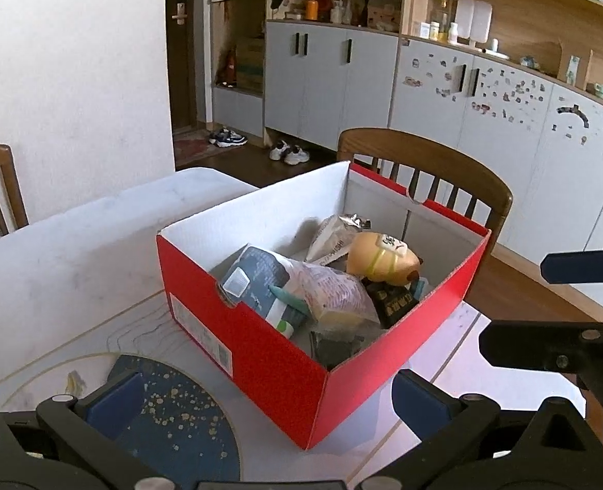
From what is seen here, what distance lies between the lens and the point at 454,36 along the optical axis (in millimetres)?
1789

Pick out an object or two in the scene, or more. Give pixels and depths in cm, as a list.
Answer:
- red cardboard box [251,350]: 28.1 cm
- yellow figure-shaped bottle [381,257]: 37.5 cm
- pink packet [332,294]: 35.6 cm
- silver foil bag [332,237]: 44.1 cm
- blue-and-white pack [256,278]: 38.2 cm
- dark blue round mat [169,417]: 29.6 cm

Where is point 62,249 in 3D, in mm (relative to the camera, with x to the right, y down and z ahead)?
(-340, -1, 478)

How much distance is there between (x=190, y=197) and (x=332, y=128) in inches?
74.59

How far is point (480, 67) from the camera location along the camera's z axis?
158.6 centimetres

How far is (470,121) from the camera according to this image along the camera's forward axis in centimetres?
173.6

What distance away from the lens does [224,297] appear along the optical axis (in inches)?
11.34

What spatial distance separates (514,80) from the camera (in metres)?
1.49

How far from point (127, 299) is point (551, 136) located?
1821 mm

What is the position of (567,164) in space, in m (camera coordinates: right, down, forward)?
(1.237, -0.401, 1.458)

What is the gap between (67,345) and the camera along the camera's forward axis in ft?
1.13

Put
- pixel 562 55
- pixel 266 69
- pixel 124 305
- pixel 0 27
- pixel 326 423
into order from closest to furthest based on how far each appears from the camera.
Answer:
pixel 326 423, pixel 124 305, pixel 0 27, pixel 562 55, pixel 266 69

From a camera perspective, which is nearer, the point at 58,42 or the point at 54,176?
the point at 58,42

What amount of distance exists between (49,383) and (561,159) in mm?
1947

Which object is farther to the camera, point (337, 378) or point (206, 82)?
point (206, 82)

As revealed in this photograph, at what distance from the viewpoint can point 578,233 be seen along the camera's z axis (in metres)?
1.52

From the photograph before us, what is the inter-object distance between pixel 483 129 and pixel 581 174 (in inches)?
20.97

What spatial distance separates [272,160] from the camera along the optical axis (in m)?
2.71
